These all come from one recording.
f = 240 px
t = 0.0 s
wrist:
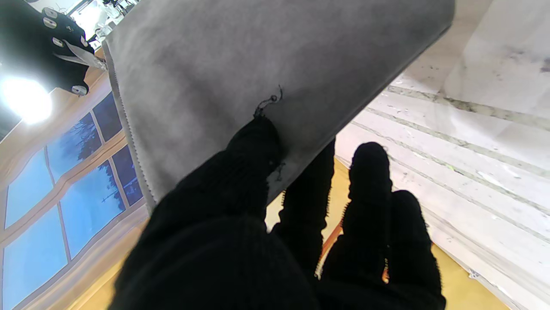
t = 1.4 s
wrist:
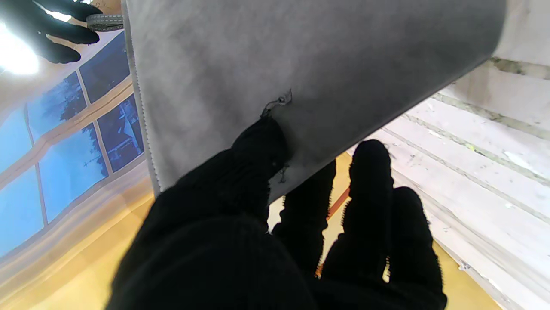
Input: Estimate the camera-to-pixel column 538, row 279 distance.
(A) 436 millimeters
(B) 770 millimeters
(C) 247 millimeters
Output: C
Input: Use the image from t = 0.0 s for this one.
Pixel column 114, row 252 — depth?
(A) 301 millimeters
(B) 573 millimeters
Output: B
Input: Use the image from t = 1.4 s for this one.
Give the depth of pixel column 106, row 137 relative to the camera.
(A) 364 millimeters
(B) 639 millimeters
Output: B
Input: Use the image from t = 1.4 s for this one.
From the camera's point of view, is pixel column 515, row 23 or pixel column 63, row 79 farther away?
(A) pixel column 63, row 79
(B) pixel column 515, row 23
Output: A
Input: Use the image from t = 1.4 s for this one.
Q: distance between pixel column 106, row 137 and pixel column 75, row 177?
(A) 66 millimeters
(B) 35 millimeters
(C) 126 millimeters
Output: C
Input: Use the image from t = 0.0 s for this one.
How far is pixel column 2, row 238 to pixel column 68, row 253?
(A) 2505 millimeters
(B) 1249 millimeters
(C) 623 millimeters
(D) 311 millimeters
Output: D
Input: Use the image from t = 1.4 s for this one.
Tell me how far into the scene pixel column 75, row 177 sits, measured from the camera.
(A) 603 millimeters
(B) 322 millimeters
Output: A
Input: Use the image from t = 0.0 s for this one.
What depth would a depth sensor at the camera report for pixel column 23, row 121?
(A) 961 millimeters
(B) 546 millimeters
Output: A
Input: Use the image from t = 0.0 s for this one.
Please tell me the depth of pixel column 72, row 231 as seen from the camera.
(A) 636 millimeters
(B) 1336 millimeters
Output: A
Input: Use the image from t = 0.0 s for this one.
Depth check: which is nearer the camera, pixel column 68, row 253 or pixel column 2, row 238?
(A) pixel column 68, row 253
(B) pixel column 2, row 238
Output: A
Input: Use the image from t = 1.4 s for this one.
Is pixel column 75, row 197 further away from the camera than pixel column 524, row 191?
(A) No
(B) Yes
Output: B
